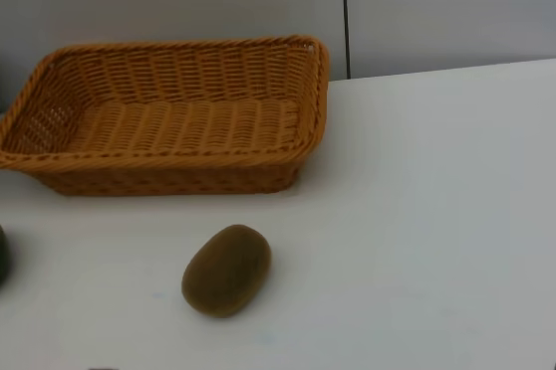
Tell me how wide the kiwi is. 7.8 centimetres
